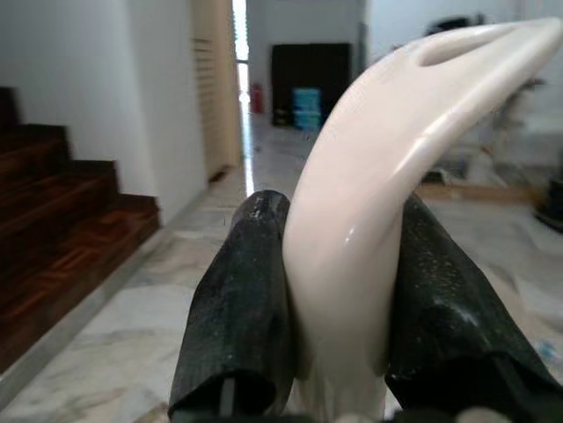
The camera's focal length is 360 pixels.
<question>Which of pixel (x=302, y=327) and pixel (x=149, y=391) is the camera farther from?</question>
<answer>pixel (x=149, y=391)</answer>
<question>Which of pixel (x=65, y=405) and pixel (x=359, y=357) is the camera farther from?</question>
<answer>pixel (x=65, y=405)</answer>
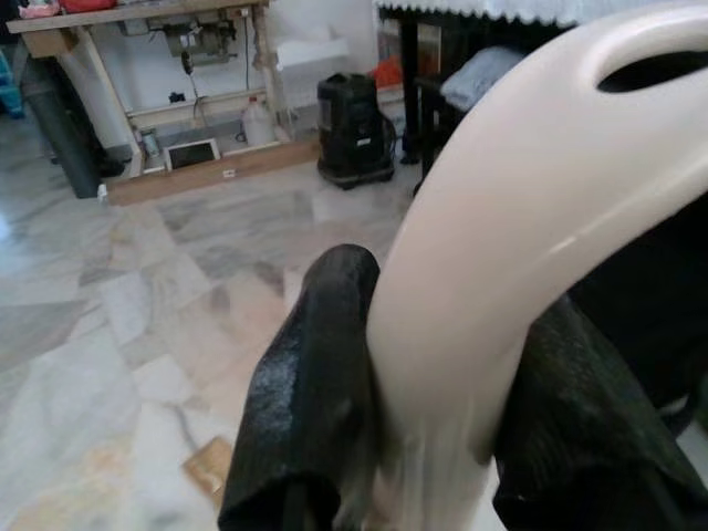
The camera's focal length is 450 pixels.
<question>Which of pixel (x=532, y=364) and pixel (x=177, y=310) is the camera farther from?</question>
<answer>pixel (x=177, y=310)</answer>
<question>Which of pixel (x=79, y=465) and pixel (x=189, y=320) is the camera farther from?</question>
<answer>pixel (x=189, y=320)</answer>
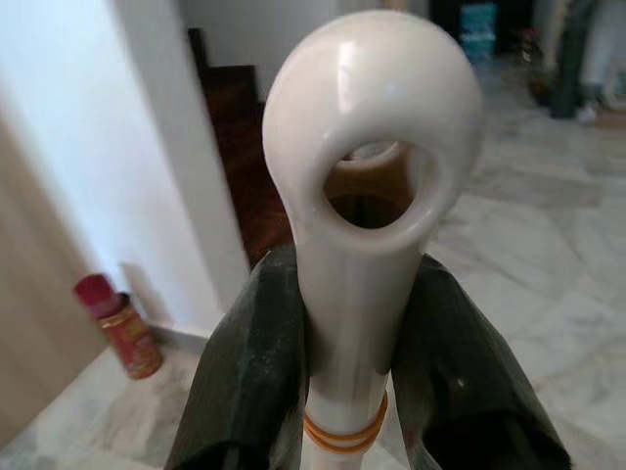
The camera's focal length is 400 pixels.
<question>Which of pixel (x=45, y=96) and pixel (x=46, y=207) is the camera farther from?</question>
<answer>pixel (x=46, y=207)</answer>
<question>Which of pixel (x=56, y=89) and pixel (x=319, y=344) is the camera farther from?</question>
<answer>pixel (x=56, y=89)</answer>
